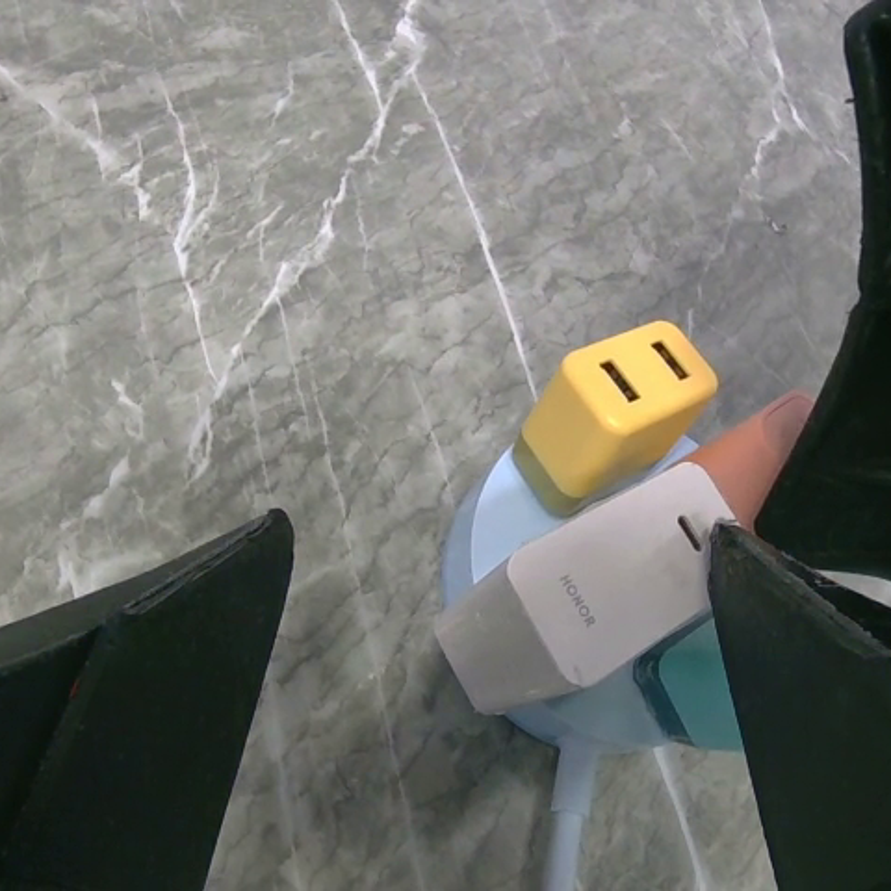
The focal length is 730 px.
Aligning the TCP with the white charger near (x=609, y=583) requires a shift to the right.
Looking through the camera, the white charger near (x=609, y=583) is about 142 mm away.
